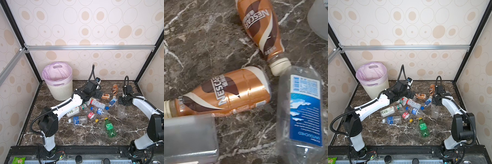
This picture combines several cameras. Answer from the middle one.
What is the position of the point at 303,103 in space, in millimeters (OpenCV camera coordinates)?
(74, 26, 320)

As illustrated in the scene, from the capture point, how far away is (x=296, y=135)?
0.299 metres

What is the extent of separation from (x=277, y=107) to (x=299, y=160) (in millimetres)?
91

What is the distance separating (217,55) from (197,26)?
0.242ft

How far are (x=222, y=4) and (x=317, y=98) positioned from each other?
0.830 ft

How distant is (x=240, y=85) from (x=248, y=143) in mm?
89

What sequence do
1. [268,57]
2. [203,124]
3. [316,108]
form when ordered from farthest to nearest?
[268,57]
[316,108]
[203,124]

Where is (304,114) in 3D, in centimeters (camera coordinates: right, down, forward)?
(7.3, 3.9, 31.2)

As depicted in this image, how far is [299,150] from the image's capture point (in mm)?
296

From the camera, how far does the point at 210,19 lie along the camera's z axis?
420mm

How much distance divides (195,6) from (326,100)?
29.4 cm

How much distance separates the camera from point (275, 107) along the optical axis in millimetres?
370

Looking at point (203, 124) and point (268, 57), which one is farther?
point (268, 57)

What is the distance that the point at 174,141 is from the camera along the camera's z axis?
263 mm

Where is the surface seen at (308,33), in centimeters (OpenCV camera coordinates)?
(11.5, -9.0, 44.7)

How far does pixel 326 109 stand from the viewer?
0.386 m

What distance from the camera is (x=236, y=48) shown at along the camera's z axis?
15.88 inches

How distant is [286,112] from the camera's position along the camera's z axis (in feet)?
1.046

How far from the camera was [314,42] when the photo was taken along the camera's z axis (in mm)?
439

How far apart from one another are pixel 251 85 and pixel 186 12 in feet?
0.714

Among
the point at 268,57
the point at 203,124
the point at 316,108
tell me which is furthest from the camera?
the point at 268,57

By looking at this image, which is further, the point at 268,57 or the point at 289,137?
the point at 268,57

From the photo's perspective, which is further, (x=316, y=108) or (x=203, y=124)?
(x=316, y=108)
